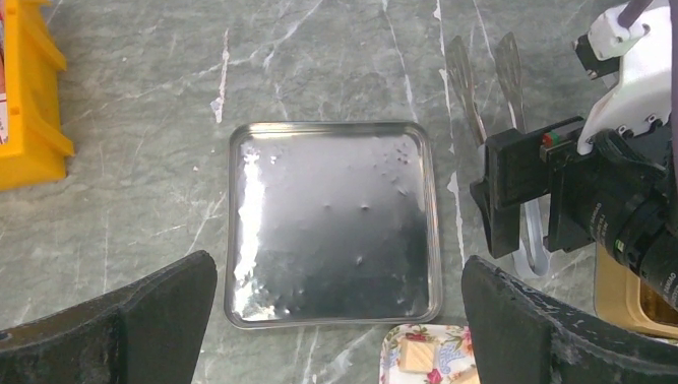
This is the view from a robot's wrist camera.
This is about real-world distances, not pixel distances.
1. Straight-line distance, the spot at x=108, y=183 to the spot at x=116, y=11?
Just about 18.3 centimeters.
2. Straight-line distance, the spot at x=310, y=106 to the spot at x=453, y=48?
Just about 16.6 centimeters.
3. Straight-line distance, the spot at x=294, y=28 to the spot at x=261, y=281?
Just about 26.0 centimeters.
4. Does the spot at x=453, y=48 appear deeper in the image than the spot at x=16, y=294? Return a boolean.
true
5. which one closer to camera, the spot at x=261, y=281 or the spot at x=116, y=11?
Should be the spot at x=261, y=281.
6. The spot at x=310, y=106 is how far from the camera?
43.4 centimeters from the camera.
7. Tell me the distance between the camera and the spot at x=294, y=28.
46.0 centimeters, roughly.
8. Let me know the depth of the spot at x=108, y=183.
40.1 centimeters.
